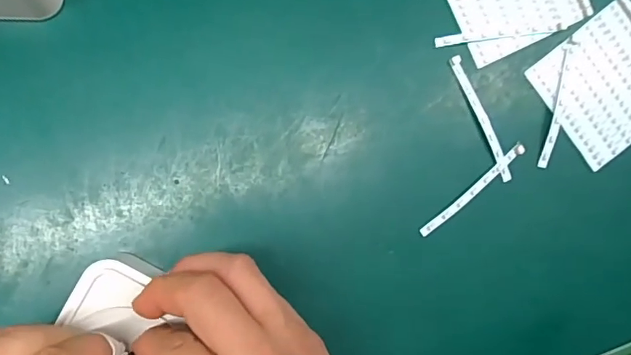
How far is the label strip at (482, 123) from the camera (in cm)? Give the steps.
Edge pixels: (453, 56), (510, 180)
Actual size ≈ 8.9 cm
Apparent size = √((510 - 453)² + (180 - 56)²) = 136 px
Focal length ≈ 480 px
Depth = focal length · actual size / apparent size = 480 · 8.9 / 136 = 31.4 cm
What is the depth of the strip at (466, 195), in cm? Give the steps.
Edge pixels: (421, 235), (523, 145)
Actual size ≈ 8.8 cm
Apparent size = √((523 - 421)² + (235 - 145)²) = 136 px
Depth = focal length · actual size / apparent size = 480 · 8.8 / 136 = 31.1 cm
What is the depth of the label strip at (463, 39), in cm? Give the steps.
Edge pixels: (434, 43), (557, 28)
Actual size ≈ 8.1 cm
Apparent size = √((557 - 434)² + (43 - 28)²) = 124 px
Depth = focal length · actual size / apparent size = 480 · 8.1 / 124 = 31.4 cm
